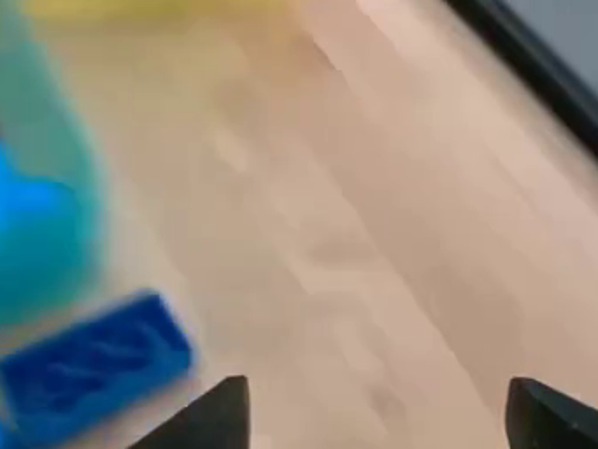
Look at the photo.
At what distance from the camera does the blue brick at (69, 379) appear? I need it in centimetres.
19.8 centimetres.
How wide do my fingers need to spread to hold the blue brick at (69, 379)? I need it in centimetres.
3.4 centimetres.
